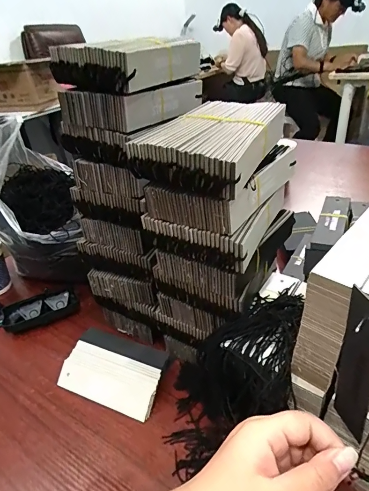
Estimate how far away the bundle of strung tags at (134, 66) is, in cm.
36.1
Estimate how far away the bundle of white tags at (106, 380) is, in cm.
42.1
